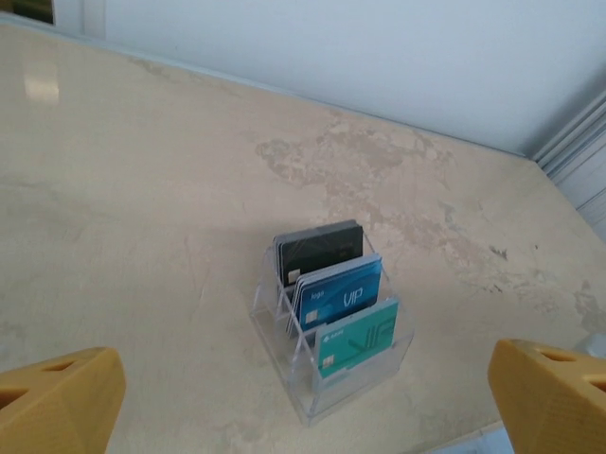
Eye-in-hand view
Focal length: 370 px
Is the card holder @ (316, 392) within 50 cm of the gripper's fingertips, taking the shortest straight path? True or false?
true
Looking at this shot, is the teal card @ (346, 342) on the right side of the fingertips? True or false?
true
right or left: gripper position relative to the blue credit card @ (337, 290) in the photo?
left
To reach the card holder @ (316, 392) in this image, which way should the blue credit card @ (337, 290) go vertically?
down
